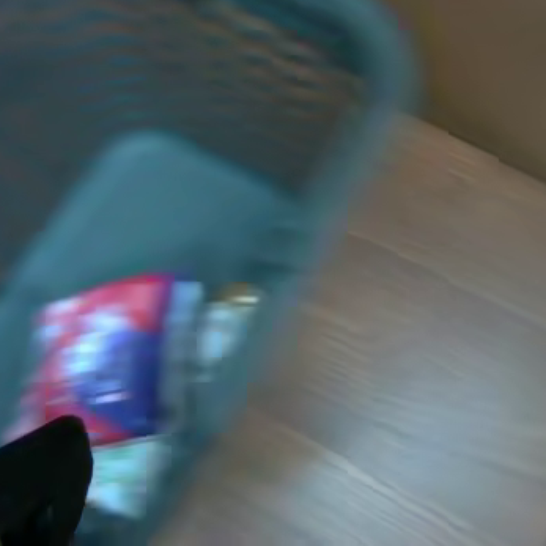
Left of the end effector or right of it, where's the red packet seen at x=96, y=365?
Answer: left
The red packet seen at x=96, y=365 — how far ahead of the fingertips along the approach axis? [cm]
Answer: 23.2
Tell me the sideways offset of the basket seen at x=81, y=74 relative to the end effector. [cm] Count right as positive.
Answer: -22.8
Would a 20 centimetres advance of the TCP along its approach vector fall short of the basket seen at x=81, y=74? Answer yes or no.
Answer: Yes.
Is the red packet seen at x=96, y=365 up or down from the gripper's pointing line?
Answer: down
